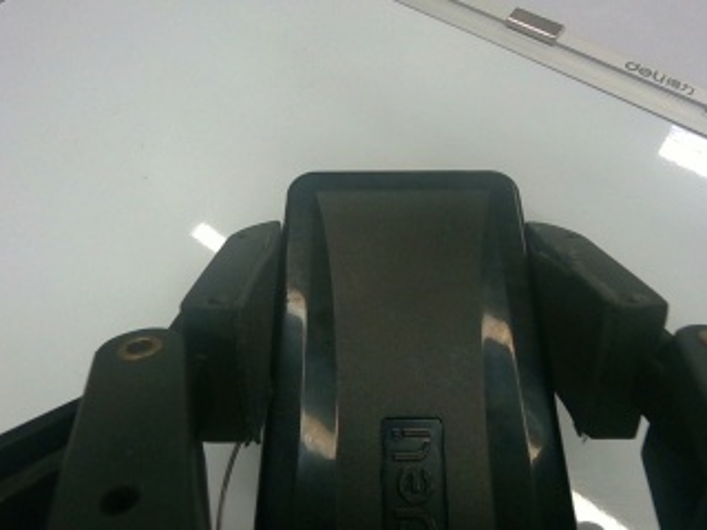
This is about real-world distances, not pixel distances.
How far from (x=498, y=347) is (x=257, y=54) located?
13.5 cm

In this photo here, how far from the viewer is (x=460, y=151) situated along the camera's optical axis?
143mm

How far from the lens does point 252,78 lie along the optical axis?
15.9cm

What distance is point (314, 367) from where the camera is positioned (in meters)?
0.08

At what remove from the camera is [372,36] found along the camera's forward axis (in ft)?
0.55

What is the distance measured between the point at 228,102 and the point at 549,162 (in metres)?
0.10

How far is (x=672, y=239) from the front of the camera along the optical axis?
127 mm

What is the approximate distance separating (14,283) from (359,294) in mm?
98

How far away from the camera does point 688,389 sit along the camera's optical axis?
0.06 metres

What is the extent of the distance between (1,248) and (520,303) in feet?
0.43

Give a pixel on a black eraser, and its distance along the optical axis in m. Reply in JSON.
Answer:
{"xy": [403, 332], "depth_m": 0.077}

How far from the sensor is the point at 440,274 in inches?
3.23

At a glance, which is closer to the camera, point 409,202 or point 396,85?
point 409,202

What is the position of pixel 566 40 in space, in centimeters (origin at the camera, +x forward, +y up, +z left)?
(15.9, 7.6, -7.2)

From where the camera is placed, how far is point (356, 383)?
0.07 m

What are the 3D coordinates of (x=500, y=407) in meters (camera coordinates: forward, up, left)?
(0.072, -0.022, -0.022)

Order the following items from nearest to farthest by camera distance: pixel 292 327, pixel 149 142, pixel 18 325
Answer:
pixel 292 327 < pixel 18 325 < pixel 149 142

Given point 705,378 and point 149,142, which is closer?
point 705,378
